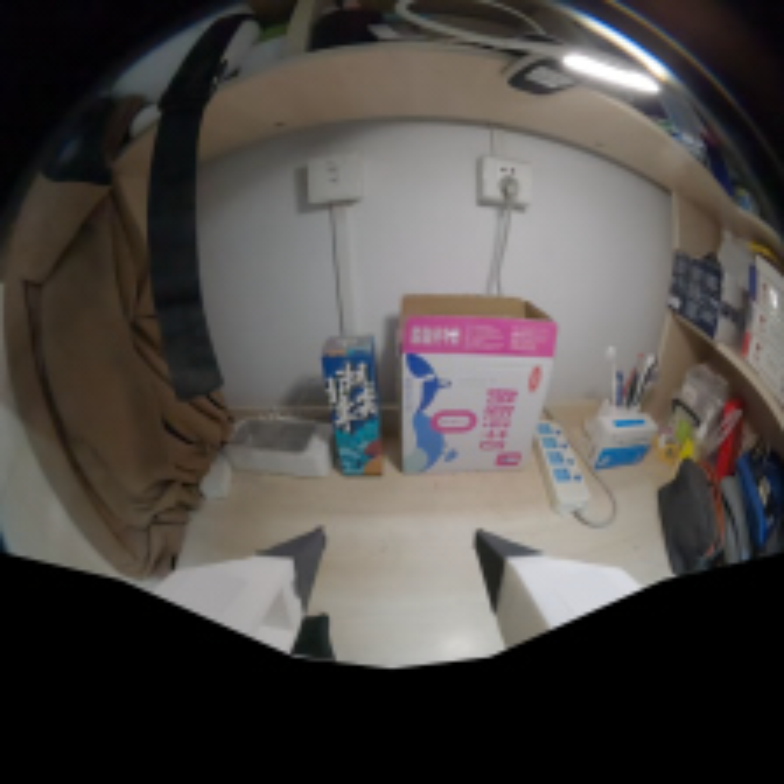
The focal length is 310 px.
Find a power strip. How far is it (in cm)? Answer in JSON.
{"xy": [568, 488], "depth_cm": 42.3}
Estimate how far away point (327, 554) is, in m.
0.388
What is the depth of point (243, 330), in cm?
58.2
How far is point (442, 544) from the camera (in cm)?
39.8
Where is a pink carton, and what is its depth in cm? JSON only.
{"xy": [474, 376], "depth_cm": 41.2}
